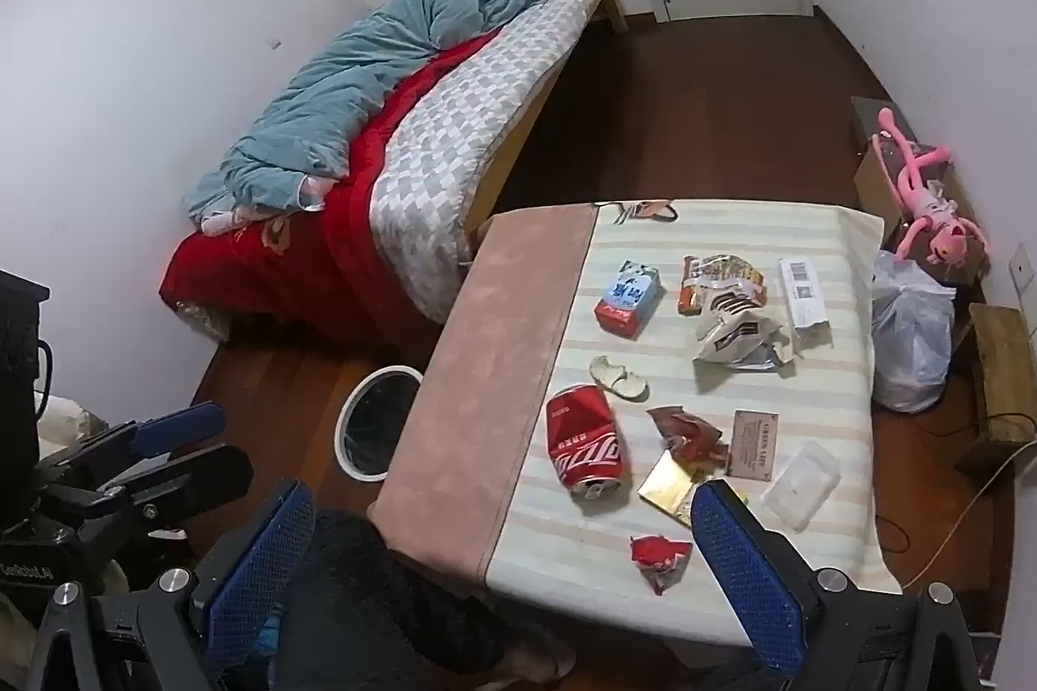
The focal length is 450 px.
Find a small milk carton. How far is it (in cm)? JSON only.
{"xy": [627, 297], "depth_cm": 53.1}
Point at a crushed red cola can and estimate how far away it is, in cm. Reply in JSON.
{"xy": [585, 444], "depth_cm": 44.6}
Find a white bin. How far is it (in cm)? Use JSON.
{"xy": [378, 424], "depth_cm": 99.8}
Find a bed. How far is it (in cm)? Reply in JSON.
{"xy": [397, 150], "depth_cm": 104.7}
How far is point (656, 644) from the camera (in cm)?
67.8
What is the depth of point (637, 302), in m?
0.523
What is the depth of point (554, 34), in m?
1.169
